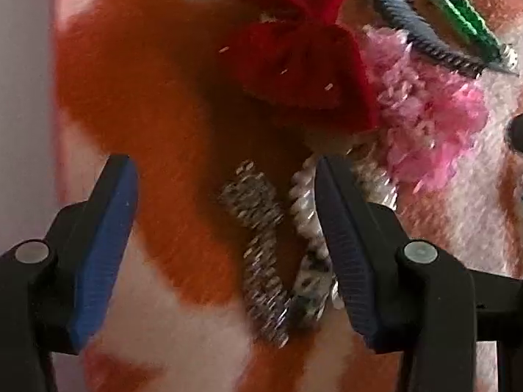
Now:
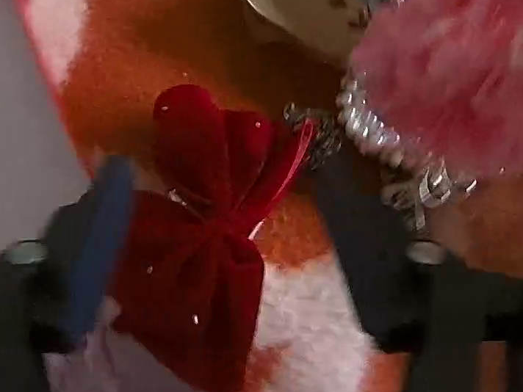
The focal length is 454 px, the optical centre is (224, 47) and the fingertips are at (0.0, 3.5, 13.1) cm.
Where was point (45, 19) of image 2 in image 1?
out of view
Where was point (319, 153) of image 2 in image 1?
[258, 215]
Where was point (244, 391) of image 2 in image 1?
out of view
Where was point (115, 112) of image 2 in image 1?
[96, 86]
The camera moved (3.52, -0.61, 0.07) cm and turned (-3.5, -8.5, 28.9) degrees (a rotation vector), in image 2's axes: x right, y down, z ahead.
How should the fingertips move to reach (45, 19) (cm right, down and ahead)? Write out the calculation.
Match in image 1: out of view, so can't triangulate
Estimated depth: about 25.0 cm
Right of the camera: about -10.5 cm
Down from the camera: about -1.7 cm
From the fingertips = (right, down, depth) - fingertips = (-10.5, -1.7, 25.0) - (0.0, 3.5, 13.1) = (-10.5, -5.2, 11.9) cm
Is that point where the fingertips would close? no
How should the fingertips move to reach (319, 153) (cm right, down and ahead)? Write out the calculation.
Match in image 1: (258, 215)
Lens distortion: small
Corrected for the turn = (258, 215) rotated by (3.5, 8.5, -28.9) degrees = (395, 136)
Disparity in x = 395 - 319 = 76 px
Pixels from centre = 395 - 224 = 171 px
Depth = (focal length * move right - pixels from centre * move ahead) / disparity = (454 * 3.52 - 171 * 0.07) / 76 = (1598.08 - 11.97) / 76 = 1586.11 / 76 = 20.9 cm
Right of the camera: about 4.6 cm
Down from the camera: about 5.0 cm
From the fingertips = (right, down, depth) - fingertips = (4.6, 5.0, 20.9) - (0.0, 3.5, 13.1) = (4.6, 1.5, 7.8) cm
Is that point where the fingertips would close? no
